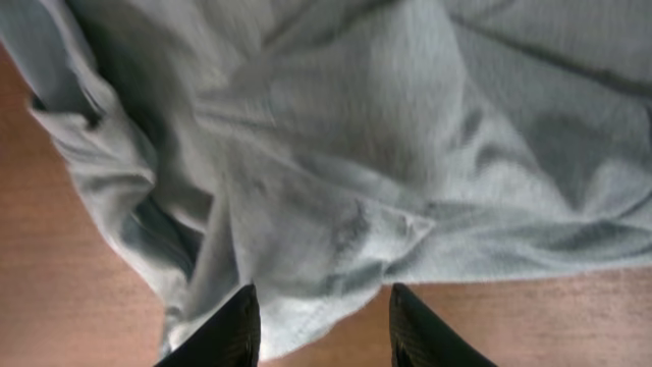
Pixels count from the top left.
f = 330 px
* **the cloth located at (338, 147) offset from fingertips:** right 5 millimetres, then up 36 millimetres, then forward 29 millimetres
